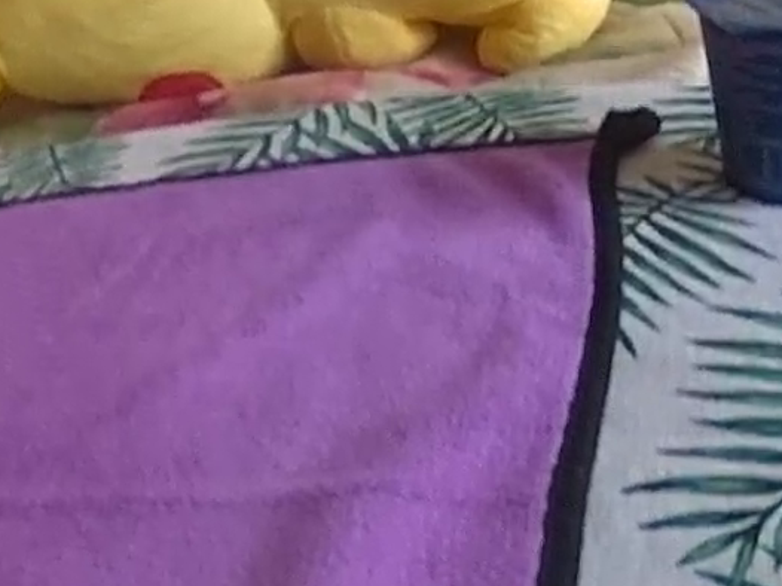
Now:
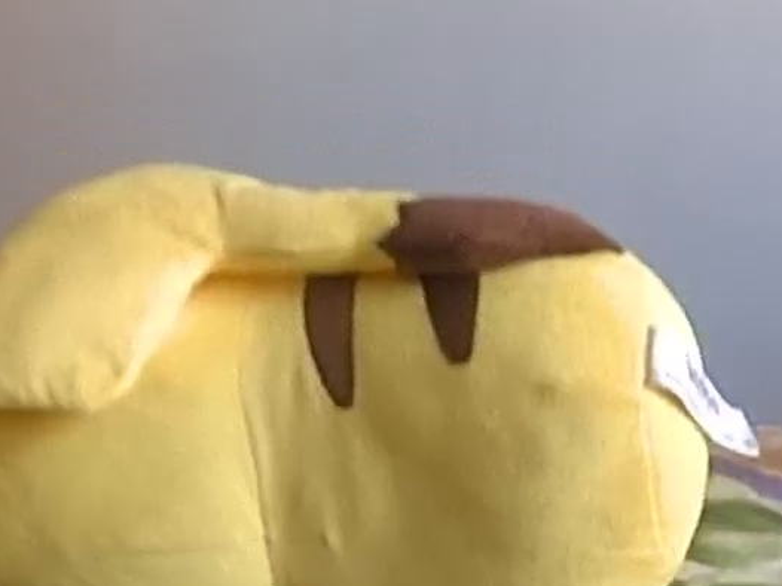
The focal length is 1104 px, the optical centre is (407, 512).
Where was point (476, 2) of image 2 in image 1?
out of view
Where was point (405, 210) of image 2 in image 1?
out of view
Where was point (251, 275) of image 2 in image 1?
out of view
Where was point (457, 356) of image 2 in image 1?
out of view
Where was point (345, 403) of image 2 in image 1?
out of view
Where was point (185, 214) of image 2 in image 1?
out of view
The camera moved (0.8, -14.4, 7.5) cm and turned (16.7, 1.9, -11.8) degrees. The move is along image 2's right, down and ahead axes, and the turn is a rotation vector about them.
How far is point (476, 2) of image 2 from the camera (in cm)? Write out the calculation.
In image 1: out of view, so can't triangulate
Depth by eye: about 130.3 cm
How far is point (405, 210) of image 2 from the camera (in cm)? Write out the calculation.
In image 1: out of view, so can't triangulate
Depth by eye: about 46.4 cm
